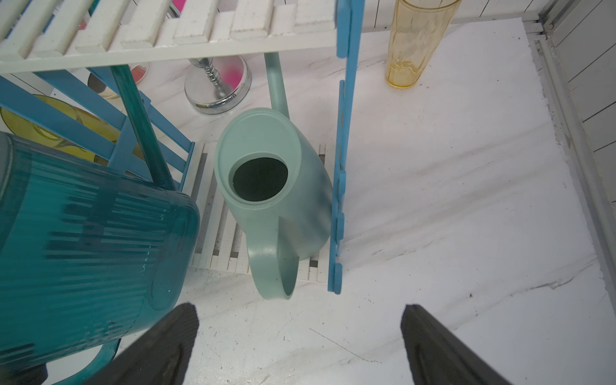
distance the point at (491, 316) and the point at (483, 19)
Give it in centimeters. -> 52.5
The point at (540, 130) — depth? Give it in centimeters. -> 34.4
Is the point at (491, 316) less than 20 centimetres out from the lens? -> no
